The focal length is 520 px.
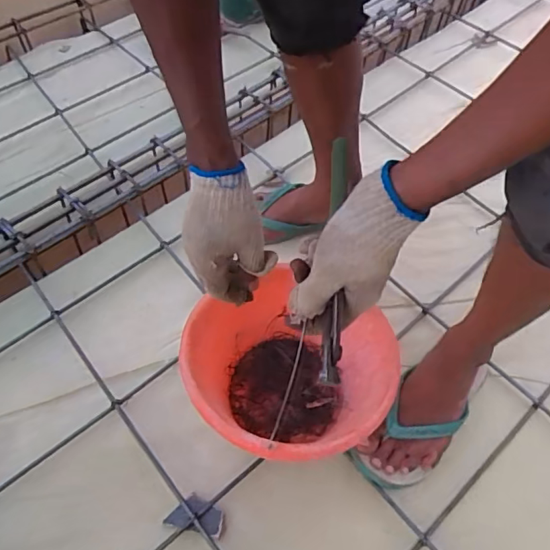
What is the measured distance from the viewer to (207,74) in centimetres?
47.1

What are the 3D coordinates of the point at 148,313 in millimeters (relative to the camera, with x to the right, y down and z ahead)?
(-200, 58, 813)

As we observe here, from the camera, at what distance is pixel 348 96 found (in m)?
0.713

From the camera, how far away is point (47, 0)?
1332 mm

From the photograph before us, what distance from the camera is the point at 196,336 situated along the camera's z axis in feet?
2.056

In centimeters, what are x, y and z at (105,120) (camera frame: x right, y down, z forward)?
(-37.0, -33.9, 109.7)

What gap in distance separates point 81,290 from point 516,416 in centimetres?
68.8

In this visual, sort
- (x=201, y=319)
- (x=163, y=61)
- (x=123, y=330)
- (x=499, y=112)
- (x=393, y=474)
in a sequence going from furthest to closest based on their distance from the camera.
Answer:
(x=123, y=330), (x=393, y=474), (x=201, y=319), (x=163, y=61), (x=499, y=112)

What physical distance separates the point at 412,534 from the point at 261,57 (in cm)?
100.8

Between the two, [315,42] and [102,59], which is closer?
[315,42]

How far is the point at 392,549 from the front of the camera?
2.181 ft

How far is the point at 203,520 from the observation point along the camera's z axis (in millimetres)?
657

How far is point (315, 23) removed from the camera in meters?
0.541

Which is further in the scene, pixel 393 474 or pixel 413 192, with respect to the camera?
pixel 393 474

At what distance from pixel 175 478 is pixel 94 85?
3.098 feet

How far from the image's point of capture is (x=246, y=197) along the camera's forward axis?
0.516 m

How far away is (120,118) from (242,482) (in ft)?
2.607

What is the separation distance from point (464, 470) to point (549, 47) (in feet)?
1.873

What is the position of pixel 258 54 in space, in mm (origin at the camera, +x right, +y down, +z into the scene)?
(-39, -526, 1190)

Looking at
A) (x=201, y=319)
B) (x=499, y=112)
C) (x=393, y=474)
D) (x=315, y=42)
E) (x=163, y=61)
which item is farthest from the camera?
(x=393, y=474)

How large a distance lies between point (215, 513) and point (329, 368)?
0.345 metres

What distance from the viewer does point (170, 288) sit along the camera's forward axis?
0.838 metres

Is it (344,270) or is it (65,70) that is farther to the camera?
(65,70)
